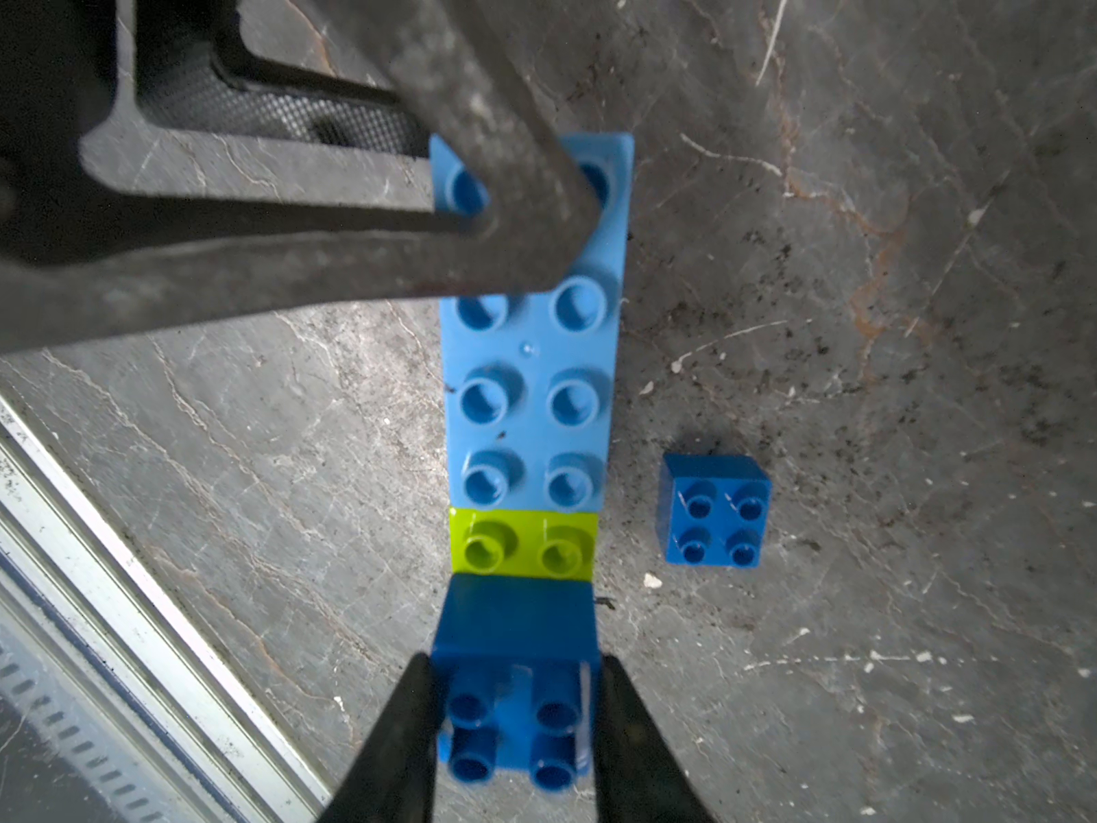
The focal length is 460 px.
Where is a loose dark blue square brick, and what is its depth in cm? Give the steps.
Position in the image: (716, 514)
Endpoints: (661, 508), (768, 513)
Span in the image = √((768 − 661)² + (513 − 508)²) = 107 px
True span ≈ 3.4 cm
Depth = focal length × true span / span in the image = 460 × 3.4 / 107 = 14.6 cm
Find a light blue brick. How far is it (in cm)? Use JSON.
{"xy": [529, 399], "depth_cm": 8.8}
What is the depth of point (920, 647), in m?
0.186
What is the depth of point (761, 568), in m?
0.182
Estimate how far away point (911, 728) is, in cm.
19.8
